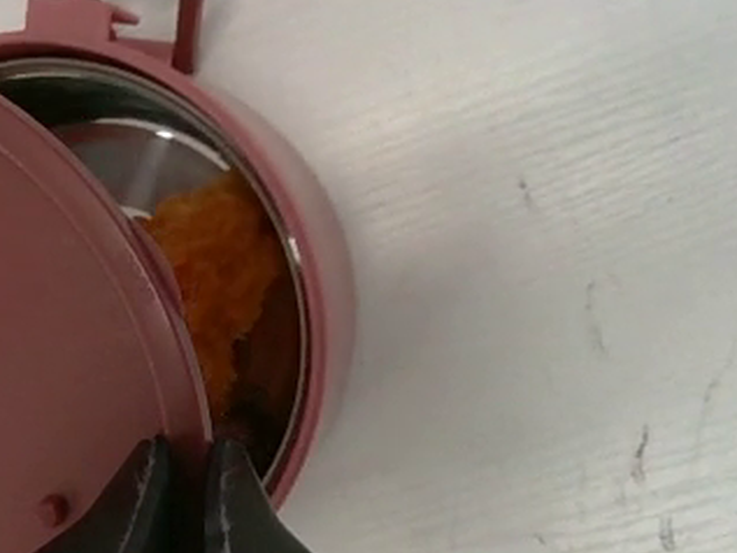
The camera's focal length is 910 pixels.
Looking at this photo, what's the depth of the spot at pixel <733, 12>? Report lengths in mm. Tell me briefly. Close to 256 mm.
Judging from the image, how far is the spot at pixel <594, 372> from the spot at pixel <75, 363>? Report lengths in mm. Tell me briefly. Around 165 mm.
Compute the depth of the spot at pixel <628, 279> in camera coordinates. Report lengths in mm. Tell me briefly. Maybe 262 mm.
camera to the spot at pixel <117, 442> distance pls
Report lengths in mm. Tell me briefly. Close to 142 mm.
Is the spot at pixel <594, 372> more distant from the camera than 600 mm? no
